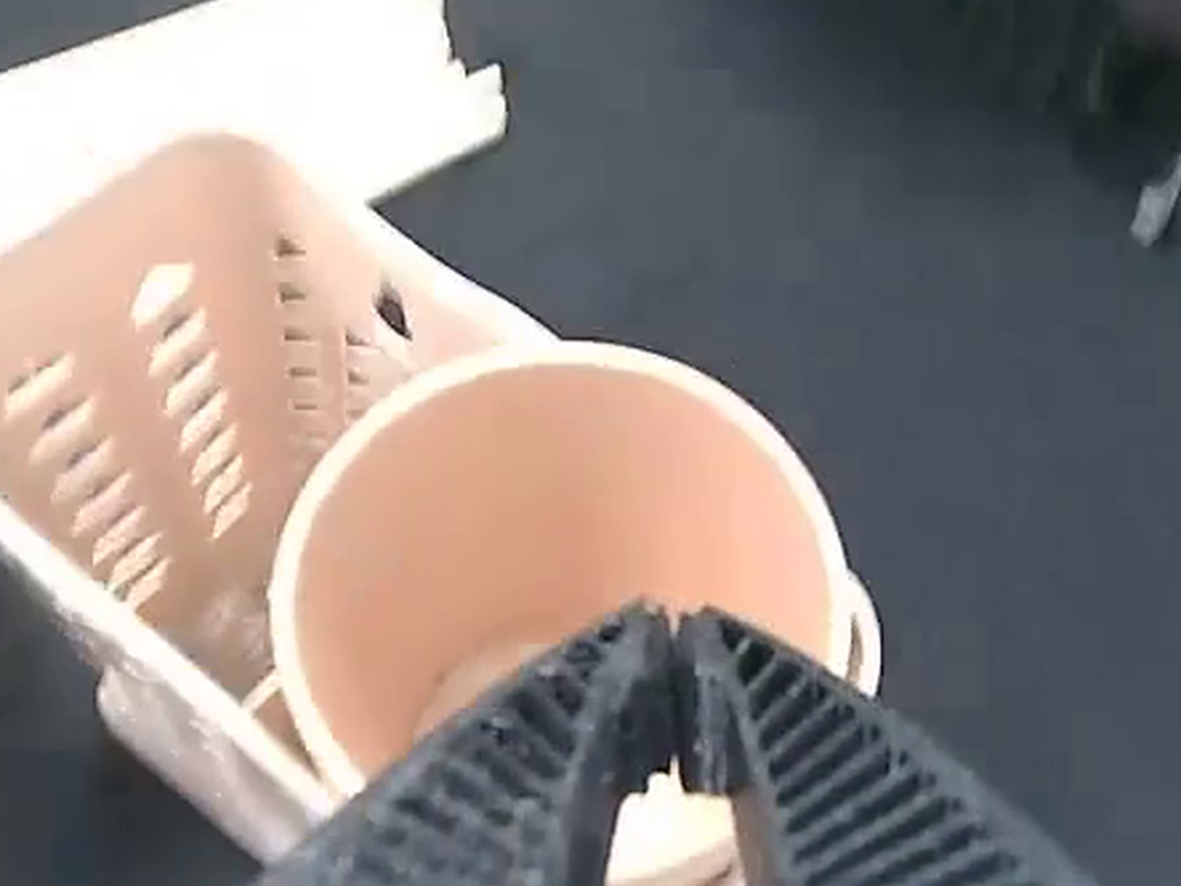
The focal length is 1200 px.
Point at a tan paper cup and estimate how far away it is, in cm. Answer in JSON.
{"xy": [541, 485], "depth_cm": 22.1}
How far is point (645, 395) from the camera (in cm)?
20.3
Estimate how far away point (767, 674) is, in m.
0.115
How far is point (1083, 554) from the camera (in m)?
0.393
